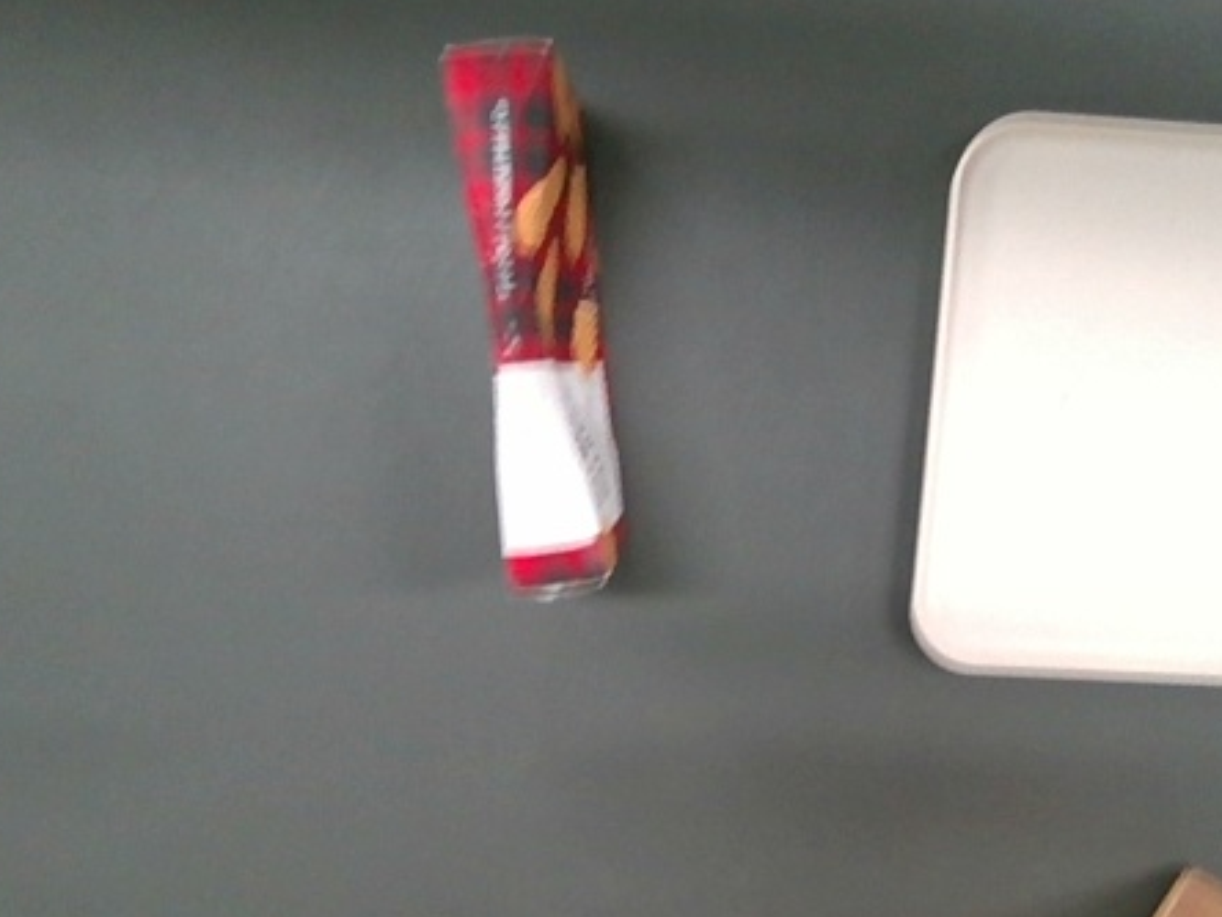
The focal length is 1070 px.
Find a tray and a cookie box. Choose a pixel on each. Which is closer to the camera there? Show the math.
Tray: pixel (1025, 422), depth: about 53.0 cm
Cookie box: pixel (538, 309), depth: about 43.0 cm
Comparison: 43.0 < 53.0
Closer to the camera: cookie box
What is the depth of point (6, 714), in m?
0.549
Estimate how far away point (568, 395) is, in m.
0.453
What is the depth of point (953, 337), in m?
0.522
